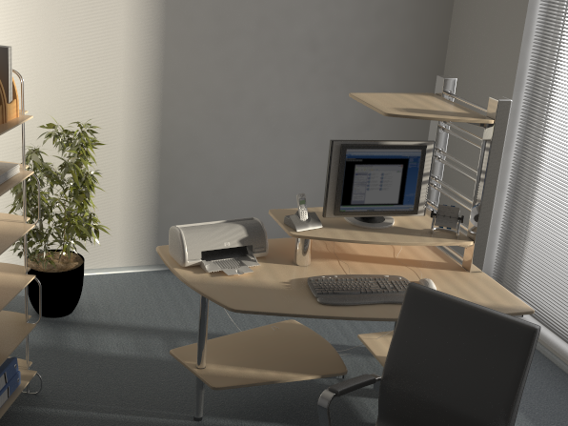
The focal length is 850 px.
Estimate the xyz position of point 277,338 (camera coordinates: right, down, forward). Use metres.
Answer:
(-0.03, 0.62, 4.20)

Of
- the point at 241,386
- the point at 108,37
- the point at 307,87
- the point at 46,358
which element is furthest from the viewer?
the point at 307,87

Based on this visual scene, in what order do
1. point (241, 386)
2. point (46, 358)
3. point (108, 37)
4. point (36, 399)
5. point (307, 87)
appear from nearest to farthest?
1. point (241, 386)
2. point (36, 399)
3. point (46, 358)
4. point (108, 37)
5. point (307, 87)

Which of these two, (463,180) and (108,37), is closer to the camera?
(108,37)

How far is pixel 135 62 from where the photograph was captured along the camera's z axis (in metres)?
5.02

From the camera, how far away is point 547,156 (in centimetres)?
492

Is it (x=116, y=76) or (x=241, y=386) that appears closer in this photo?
(x=241, y=386)

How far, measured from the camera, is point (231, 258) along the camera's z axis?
12.9ft

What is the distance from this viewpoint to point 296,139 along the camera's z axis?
5.56 meters

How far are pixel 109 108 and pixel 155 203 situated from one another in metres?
0.69

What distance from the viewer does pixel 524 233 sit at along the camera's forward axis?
202 inches

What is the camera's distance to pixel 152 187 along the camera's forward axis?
5.33 m

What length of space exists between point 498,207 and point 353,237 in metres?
1.76

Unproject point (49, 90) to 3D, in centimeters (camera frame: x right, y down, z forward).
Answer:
(-137, -72, 490)

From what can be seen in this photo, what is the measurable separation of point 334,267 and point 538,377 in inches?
57.7

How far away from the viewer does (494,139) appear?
12.5 ft

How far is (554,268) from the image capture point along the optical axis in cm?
488

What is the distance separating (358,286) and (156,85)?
2089mm

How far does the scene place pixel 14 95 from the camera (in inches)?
138

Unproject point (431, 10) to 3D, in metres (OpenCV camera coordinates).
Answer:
(0.97, -1.33, 5.57)

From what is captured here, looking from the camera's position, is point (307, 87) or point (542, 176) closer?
point (542, 176)

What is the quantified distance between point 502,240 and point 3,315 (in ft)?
9.97

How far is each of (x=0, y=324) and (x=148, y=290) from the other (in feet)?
4.65
